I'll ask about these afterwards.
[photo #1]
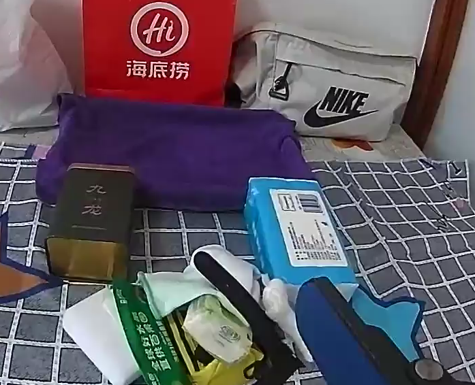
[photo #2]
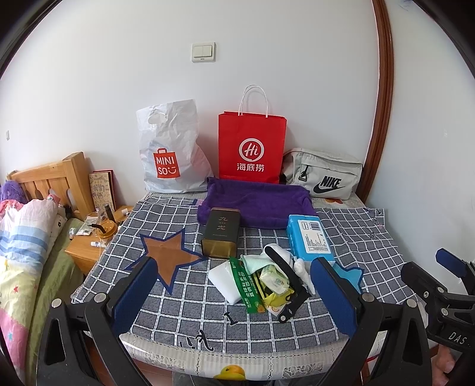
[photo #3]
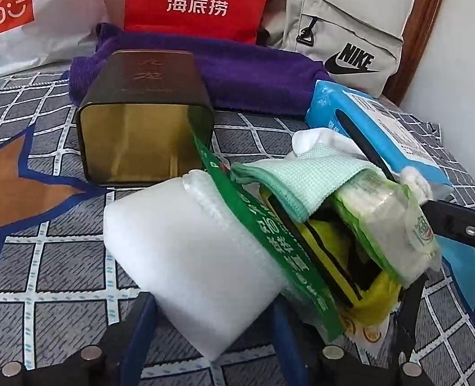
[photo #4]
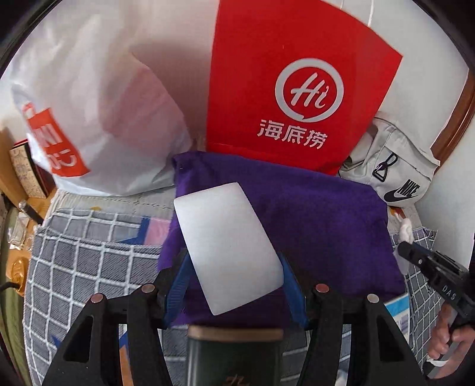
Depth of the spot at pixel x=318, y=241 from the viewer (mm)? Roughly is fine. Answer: approx. 237mm
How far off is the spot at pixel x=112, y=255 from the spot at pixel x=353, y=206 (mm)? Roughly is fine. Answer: approx. 383mm
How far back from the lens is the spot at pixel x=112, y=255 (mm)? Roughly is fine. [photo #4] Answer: approx. 182mm
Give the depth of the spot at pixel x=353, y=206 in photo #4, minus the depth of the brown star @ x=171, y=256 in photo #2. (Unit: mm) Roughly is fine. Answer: -124mm
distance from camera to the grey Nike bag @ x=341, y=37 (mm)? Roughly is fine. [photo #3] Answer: approx. 451mm
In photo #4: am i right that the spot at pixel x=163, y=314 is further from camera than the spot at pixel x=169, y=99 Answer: nope
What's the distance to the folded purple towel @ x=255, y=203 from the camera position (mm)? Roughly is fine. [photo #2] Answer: approx. 607mm
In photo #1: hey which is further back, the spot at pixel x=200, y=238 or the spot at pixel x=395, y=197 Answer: the spot at pixel x=395, y=197
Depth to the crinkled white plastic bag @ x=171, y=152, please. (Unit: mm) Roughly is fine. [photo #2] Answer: approx. 516mm
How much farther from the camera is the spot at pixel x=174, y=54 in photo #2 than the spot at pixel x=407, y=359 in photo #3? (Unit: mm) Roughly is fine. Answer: 368mm
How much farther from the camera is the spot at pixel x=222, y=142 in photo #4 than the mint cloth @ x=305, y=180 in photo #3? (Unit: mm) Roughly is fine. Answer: 112mm
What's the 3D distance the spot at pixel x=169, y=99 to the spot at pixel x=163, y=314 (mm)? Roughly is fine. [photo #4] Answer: approx. 207mm
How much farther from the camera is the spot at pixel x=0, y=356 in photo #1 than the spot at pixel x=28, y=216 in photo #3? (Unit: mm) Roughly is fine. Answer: 167mm
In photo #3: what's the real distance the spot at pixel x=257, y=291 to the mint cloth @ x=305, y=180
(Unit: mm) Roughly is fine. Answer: approx. 56mm
